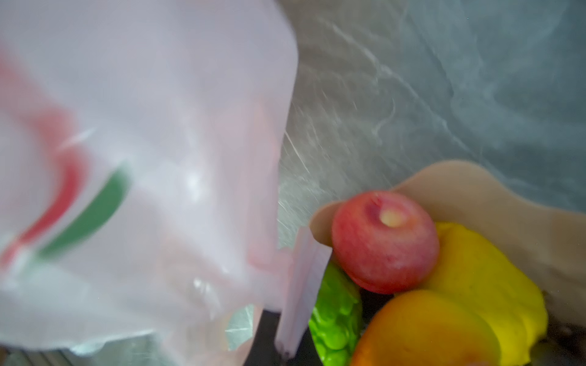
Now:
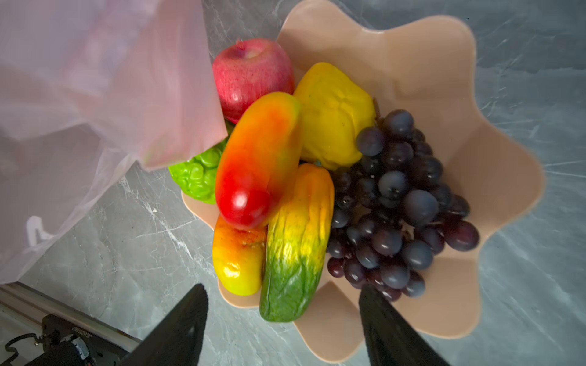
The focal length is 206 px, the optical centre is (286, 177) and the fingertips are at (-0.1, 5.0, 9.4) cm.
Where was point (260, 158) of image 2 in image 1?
out of view
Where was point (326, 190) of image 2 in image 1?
out of view
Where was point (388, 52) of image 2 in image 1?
[550, 230]
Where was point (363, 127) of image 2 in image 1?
[539, 337]
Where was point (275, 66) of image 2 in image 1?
[432, 247]
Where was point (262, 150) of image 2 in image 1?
out of view
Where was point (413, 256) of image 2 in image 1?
out of view
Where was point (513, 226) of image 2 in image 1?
out of view
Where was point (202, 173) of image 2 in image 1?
[325, 355]
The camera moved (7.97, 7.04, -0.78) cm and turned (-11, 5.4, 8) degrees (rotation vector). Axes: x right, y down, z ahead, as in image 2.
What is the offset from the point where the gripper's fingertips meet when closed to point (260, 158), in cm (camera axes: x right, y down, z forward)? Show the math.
Same point in image 1: out of view, so can't triangulate
Depth ≈ 10.8 cm
Right of the camera = (x - centre x) · depth / focal length = (260 - 286) · 10.8 / 206 = -1.4 cm
Down from the camera = (y - centre y) · depth / focal length = (158 - 177) · 10.8 / 206 = -1.0 cm
From the fingertips = (right, down, depth) - fingertips = (-1.4, -1.0, 10.8) - (-0.1, 5.0, 9.4) = (-1.3, -6.0, 1.4) cm
If I closed now, would that point be between the fingertips? no
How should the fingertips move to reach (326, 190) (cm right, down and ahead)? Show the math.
Same point in image 1: out of view, so can't triangulate
Depth ≈ 14.5 cm
Right of the camera = (x - centre x) · depth / focal length = (326 - 286) · 14.5 / 206 = 2.8 cm
Down from the camera = (y - centre y) · depth / focal length = (190 - 177) · 14.5 / 206 = 0.9 cm
From the fingertips = (right, down, depth) - fingertips = (2.8, 0.9, 14.5) - (-0.1, 5.0, 9.4) = (2.9, -4.1, 5.1) cm
If I closed now, would that point be between the fingertips? no
